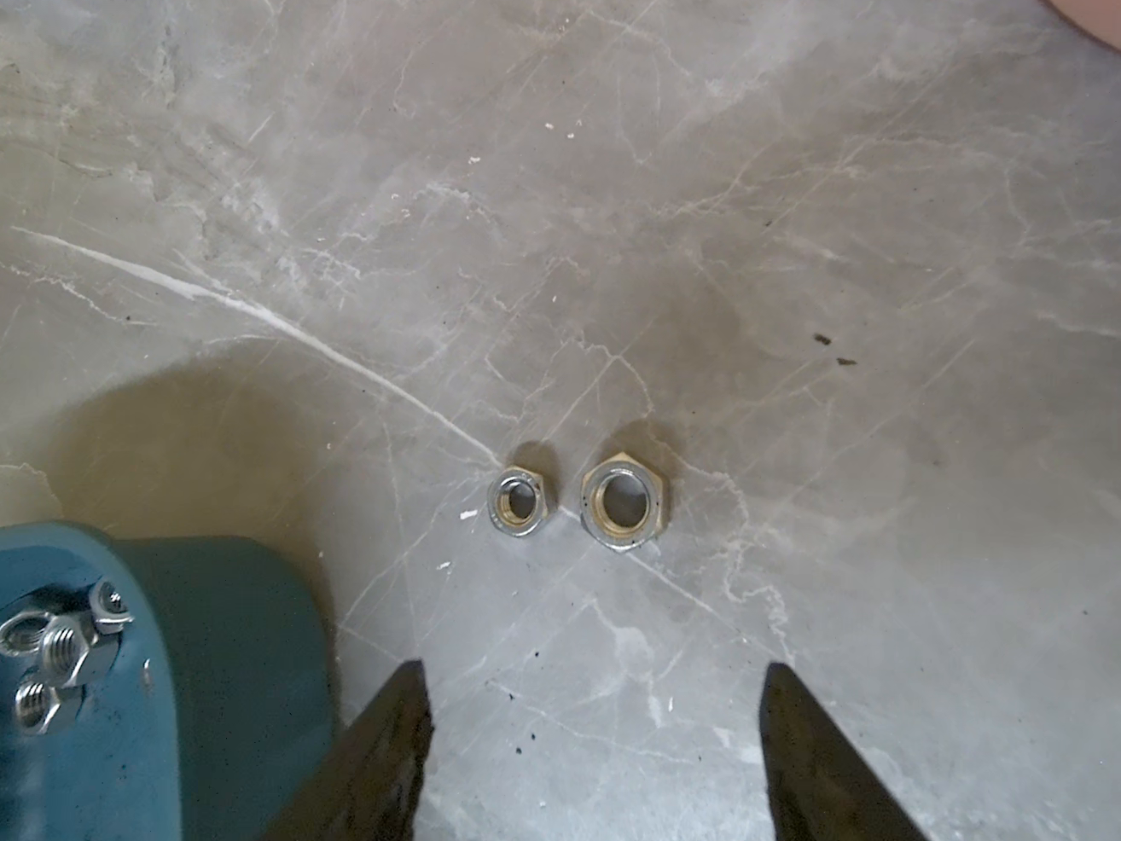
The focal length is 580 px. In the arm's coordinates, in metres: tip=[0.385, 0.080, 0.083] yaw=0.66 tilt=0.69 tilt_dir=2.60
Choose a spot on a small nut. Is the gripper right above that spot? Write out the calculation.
Small nut: at (46, 705)
Where the gripper would land: (656, 596)
Error right in the picture ~ -0.230 m
Error up in the picture ~ -0.050 m
Picture right, in the arm's axes = (cos(yaw), sin(yaw)) = (cos(0.66), sin(0.66)) = (0.790, 0.613)
Picture up, in the arm's axes = (-sin(yaw), cos(yaw)) = (-0.613, 0.790)
Move = error right * picture right + error up * picture up = -0.230 * (0.790, 0.613) + (-0.050) * (-0.613, 0.790) = (-0.151, -0.180) m
Target = tip + move = (0.385, 0.080) + (-0.151, -0.180) = (0.234, -0.100) m
Distance to move = sqrt((-0.151)**2 + (-0.180)**2) = 0.235 m
Lined up (within 0.02 m)? 0.235 >= 0.02, so no
